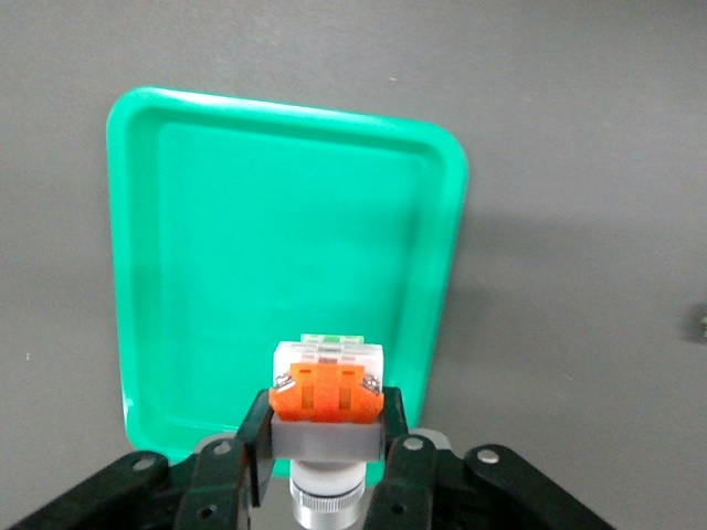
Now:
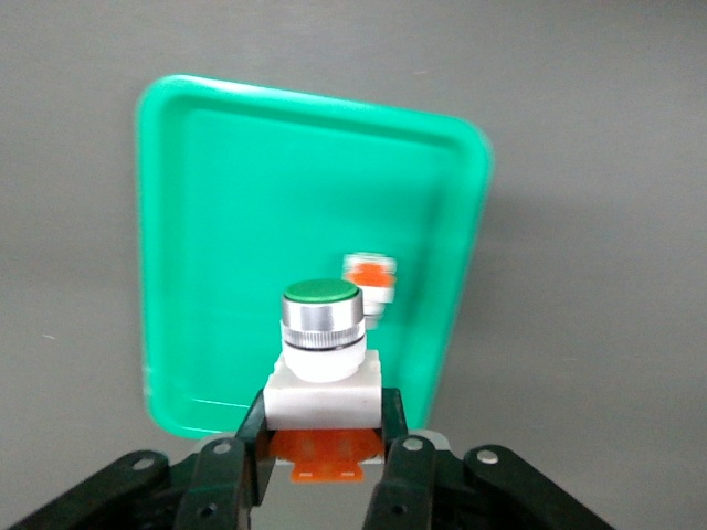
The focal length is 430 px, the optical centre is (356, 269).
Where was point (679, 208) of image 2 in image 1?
[675, 214]
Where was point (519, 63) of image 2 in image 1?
[495, 67]
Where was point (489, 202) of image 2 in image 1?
[471, 212]
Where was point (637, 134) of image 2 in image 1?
[625, 137]
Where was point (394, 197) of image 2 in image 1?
[372, 207]
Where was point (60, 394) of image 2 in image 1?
[37, 416]
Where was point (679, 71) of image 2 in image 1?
[665, 71]
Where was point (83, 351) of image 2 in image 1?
[60, 371]
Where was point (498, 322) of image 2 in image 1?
[487, 338]
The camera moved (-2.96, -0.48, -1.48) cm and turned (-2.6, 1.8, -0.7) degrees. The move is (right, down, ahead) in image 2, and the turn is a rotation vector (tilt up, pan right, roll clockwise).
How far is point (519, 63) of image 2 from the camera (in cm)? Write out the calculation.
Same point in image 1: (495, 67)
Lens distortion: small
Corrected for the turn = (495, 67) rotated by (2.6, -1.8, 0.7) degrees = (486, 46)
Shift in x = 486 - 519 = -33 px
Pixels from centre = 486 - 356 = 130 px
Depth = (focal length × move right - pixels from centre × move ahead) / shift = (430 × (-2.96) - 130 × (-1.48)) / (-33) = (-1272.8 - (-192.4)) / (-33) = -1080.4 / (-33) = 32.7 cm
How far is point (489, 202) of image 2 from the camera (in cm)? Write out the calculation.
Same point in image 1: (471, 212)
Lens distortion: small
Corrected for the turn = (471, 212) rotated by (2.6, -1.8, 0.7) degrees = (458, 194)
Shift in x = 458 - 489 = -31 px
Pixels from centre = 458 - 356 = 102 px
Depth = (focal length × move right - pixels from centre × move ahead) / shift = (430 × (-2.96) - 102 × (-1.48)) / (-31) = (-1272.8 - (-150.96)) / (-31) = -1121.84 / (-31) = 36.2 cm
